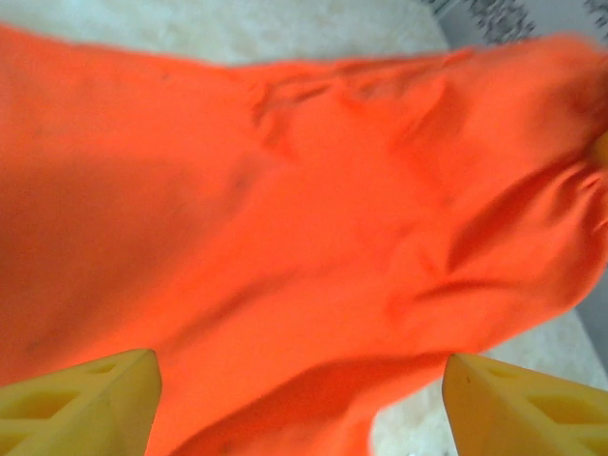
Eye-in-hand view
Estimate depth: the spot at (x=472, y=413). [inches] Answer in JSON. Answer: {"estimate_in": 3.2}
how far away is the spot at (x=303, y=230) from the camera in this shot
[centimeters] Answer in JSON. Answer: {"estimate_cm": 28.1}
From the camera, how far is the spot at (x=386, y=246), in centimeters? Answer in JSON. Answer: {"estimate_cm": 31.0}
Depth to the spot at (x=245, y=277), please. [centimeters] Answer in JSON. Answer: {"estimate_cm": 24.0}
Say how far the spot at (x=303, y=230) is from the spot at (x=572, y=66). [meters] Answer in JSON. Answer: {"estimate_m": 0.249}
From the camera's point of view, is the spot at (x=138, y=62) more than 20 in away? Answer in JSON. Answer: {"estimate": false}
